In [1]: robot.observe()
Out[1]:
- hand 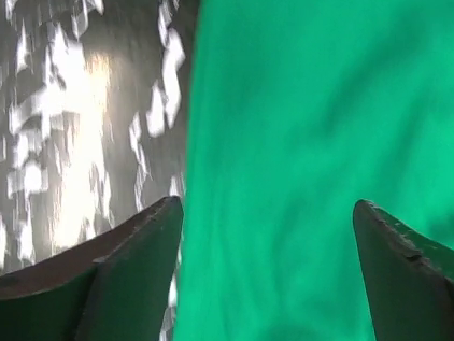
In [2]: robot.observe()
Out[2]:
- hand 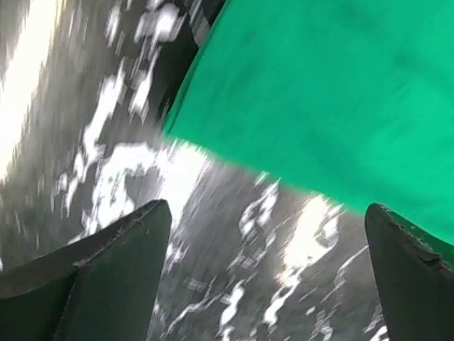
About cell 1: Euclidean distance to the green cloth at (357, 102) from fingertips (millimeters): 128
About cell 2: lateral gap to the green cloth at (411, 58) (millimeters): 90 right
